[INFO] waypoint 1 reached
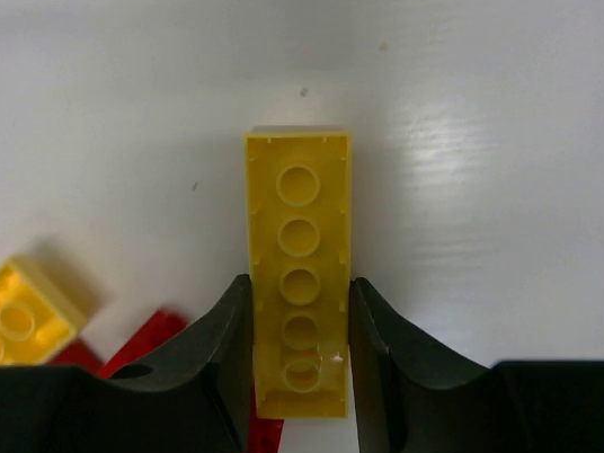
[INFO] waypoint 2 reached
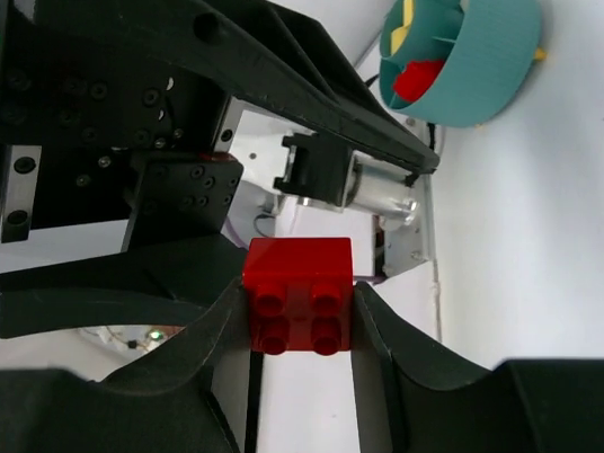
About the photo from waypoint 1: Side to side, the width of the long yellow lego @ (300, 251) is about 3.0 cm.
